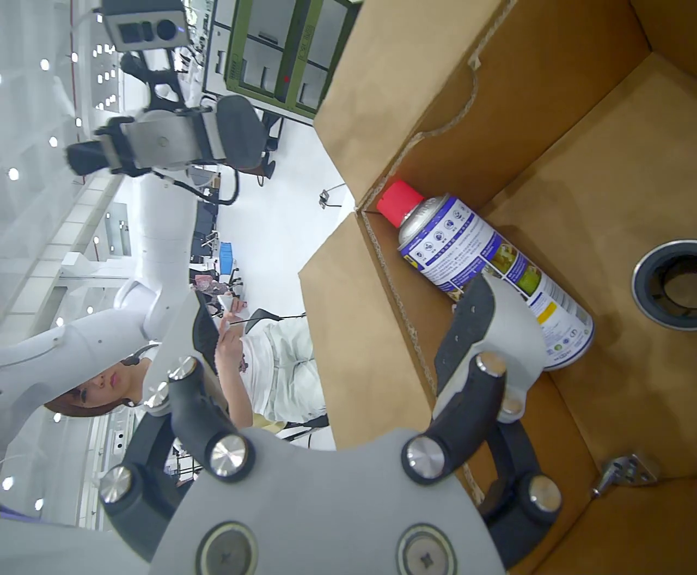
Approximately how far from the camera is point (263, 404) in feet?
2.84

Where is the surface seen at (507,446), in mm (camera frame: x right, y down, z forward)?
(47, 48, 70)

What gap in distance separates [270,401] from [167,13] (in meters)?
0.93

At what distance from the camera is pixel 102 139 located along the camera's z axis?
0.611 feet

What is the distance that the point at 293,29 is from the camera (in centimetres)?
127.9

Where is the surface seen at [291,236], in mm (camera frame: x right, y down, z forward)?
(-491, -392, 2500)

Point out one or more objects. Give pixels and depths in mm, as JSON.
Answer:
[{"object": "spray can", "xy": [478, 255], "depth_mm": 190}]

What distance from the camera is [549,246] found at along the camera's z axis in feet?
0.78

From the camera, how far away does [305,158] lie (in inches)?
90.71

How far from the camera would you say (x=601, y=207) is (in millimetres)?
202

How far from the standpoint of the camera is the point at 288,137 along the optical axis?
104.80 inches

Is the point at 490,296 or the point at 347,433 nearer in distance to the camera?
the point at 490,296

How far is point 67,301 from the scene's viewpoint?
427.5cm

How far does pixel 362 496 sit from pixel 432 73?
0.23 metres

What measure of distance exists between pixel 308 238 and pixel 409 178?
6.550ft

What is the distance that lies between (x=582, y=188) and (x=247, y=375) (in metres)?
0.96

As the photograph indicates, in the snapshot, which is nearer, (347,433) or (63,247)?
(347,433)

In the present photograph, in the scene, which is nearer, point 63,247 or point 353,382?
point 353,382
